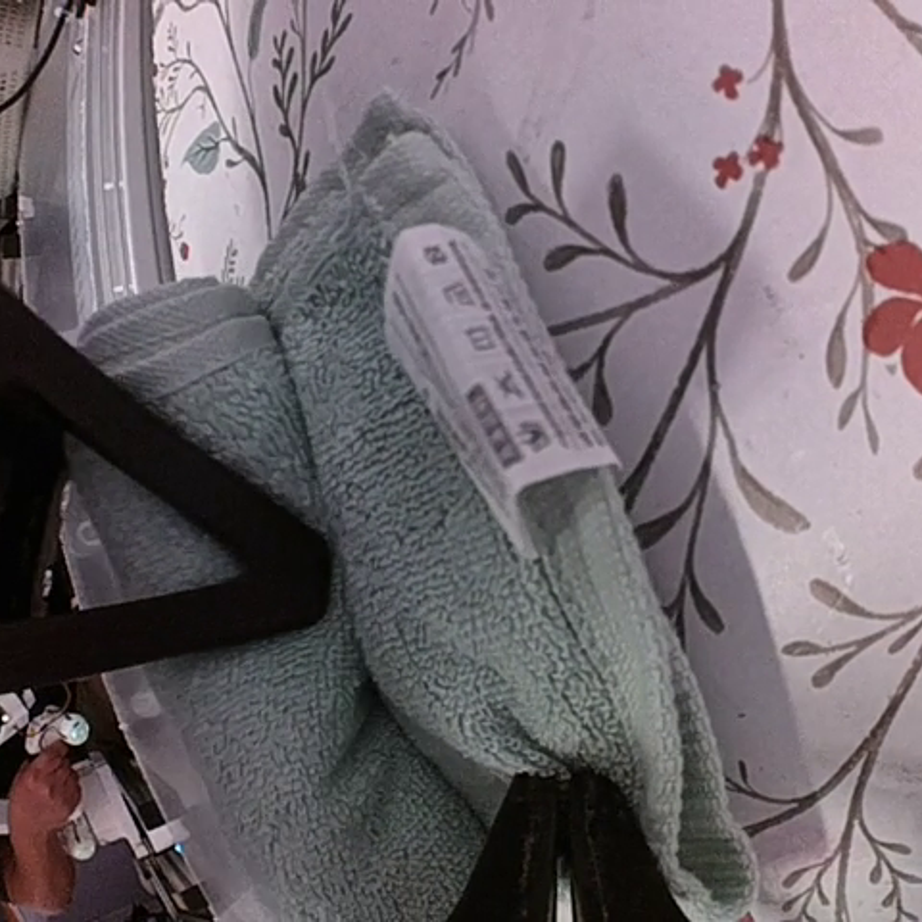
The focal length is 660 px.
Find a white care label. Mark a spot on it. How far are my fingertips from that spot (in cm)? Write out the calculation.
Where the fingertips would meet: at (564, 790), depth ≈ 9.3 cm
White care label: at (479, 354), depth ≈ 7.8 cm
Forward = object depth - fingertip depth = 7.8 - 9.3 = -1.5 cm
Right of the fingertips ≈ -1.1 cm
Down from the fingertips ≈ -6.5 cm
Straight-line distance = sqrt(forward^2 + right^2 + down^2) = sqrt((-1.5)^2 + (-1.1)^2 + (-6.5)^2) = 6.8 cm
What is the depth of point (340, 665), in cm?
9.8
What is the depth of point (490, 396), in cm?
7.6
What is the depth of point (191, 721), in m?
0.091
